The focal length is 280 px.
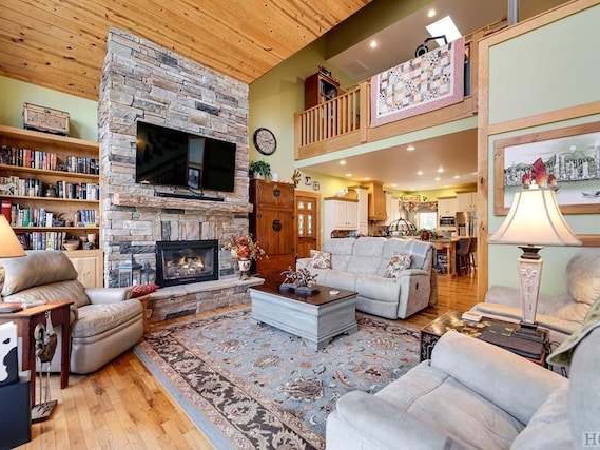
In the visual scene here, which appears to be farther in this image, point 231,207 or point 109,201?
point 231,207

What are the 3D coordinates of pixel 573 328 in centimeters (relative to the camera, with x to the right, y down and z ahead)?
(153, 58, 146)

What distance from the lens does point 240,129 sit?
459cm

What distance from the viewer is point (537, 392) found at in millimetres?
958

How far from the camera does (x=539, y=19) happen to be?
2.36m

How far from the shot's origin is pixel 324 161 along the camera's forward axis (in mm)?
5601

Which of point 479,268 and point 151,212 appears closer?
point 479,268

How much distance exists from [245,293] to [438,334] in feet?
10.1

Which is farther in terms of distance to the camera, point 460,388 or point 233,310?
point 233,310

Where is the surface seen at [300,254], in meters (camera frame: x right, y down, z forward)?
(0.02, 0.64, 5.99)

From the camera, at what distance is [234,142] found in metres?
4.49

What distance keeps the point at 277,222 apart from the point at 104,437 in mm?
4090

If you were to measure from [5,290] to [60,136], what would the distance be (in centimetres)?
243

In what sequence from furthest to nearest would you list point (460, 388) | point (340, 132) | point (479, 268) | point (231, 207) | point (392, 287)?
point (340, 132) → point (231, 207) → point (392, 287) → point (479, 268) → point (460, 388)

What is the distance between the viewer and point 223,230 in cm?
437

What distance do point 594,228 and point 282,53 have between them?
414cm

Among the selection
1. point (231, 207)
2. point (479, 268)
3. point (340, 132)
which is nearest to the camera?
point (479, 268)

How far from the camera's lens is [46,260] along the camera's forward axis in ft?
7.94

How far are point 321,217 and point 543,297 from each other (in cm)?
499

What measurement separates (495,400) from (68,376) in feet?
8.58

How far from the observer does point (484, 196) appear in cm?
266

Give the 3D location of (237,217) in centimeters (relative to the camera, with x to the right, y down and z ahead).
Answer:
(-100, -12, 457)

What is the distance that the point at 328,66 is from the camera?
7.15 m
